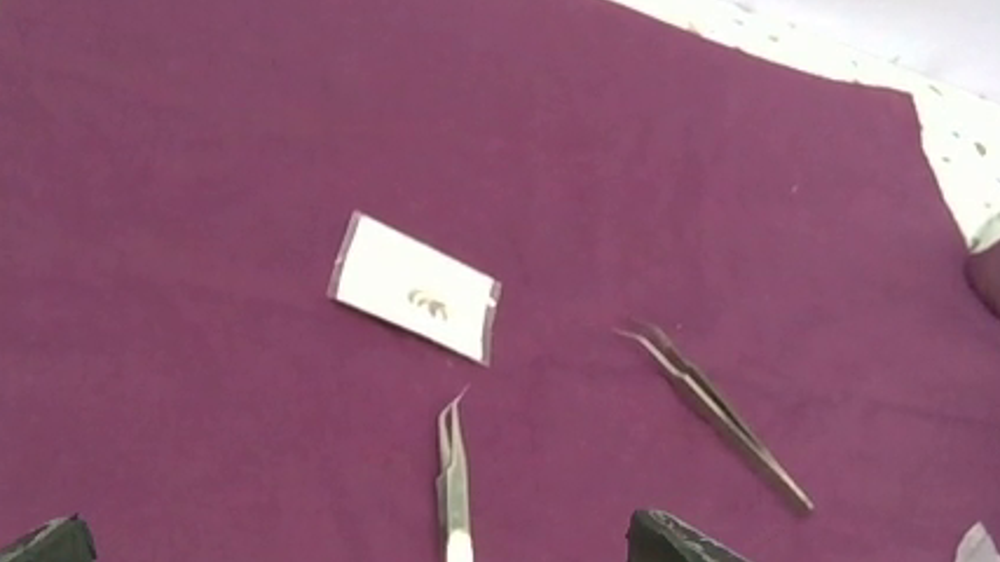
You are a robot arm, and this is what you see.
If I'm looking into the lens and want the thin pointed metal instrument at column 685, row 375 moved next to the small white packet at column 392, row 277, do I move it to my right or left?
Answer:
right
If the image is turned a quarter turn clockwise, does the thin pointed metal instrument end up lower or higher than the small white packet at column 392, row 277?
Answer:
lower
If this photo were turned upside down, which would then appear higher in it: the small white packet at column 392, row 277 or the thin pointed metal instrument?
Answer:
the thin pointed metal instrument
